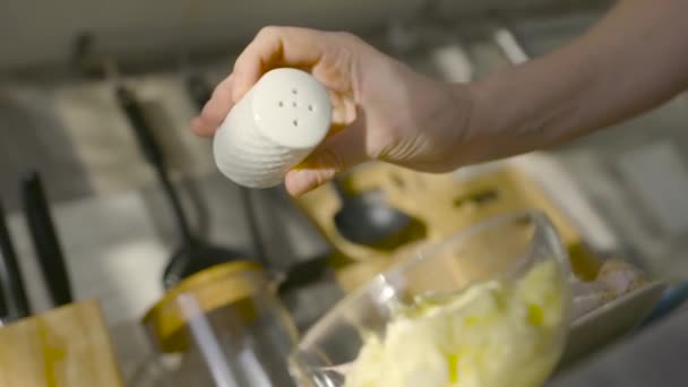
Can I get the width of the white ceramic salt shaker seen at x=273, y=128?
It's about 49 millimeters across.

